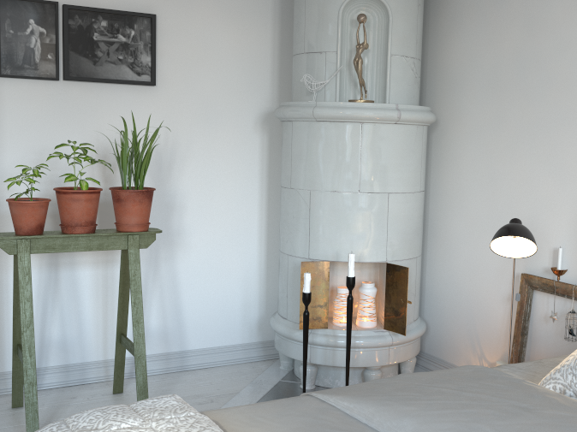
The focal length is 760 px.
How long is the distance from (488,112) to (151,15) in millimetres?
1630

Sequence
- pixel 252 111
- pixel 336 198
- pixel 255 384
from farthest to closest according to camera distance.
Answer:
pixel 252 111, pixel 255 384, pixel 336 198

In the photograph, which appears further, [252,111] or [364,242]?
[252,111]

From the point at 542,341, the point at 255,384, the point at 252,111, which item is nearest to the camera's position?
the point at 542,341

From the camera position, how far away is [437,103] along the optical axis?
12.4ft

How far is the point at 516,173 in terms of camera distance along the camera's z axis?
3.29 m

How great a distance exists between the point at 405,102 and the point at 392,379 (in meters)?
1.78

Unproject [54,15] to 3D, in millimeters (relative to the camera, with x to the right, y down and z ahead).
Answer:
(-1028, -882, 3440)

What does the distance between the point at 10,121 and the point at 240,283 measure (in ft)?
4.45

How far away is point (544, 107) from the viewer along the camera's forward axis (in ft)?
10.3

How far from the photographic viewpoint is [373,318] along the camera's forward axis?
138 inches

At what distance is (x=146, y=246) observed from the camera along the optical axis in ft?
10.6

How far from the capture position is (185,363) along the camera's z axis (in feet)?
12.7

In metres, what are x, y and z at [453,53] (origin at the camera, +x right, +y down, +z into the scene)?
(0.80, -0.79, 3.66)

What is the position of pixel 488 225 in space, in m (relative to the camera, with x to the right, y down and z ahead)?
(0.92, 0.04, 3.46)

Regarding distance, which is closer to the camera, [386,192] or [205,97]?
[386,192]

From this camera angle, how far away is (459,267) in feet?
12.0

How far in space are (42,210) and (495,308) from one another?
2.00m

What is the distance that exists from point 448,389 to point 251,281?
7.45 feet

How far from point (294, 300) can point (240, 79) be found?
1.16 metres

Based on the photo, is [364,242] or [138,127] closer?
[364,242]

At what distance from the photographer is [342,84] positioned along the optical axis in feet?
11.3

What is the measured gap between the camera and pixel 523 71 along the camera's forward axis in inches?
128
